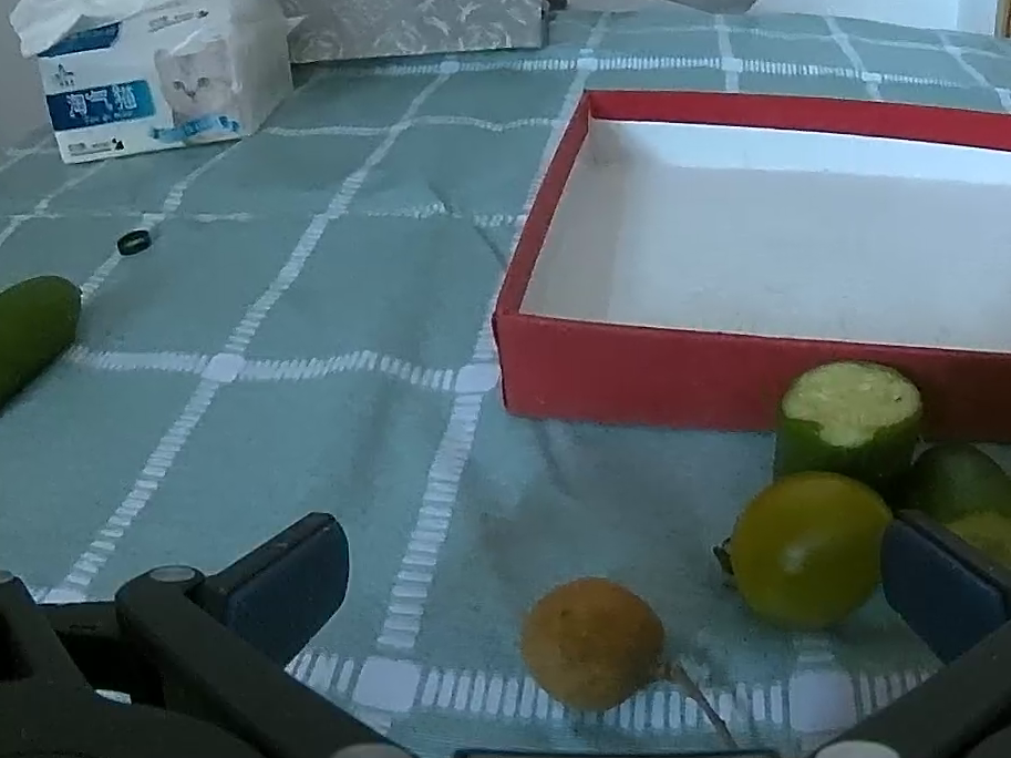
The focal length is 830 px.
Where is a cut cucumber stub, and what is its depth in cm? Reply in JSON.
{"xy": [847, 433], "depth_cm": 17.5}
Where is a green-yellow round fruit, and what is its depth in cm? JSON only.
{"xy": [808, 550], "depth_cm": 15.8}
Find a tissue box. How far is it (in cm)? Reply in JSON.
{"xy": [150, 84], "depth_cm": 38.4}
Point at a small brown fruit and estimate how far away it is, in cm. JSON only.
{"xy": [592, 644], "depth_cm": 14.6}
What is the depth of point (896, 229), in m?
0.32
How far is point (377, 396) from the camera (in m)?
0.24
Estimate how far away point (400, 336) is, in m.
0.26
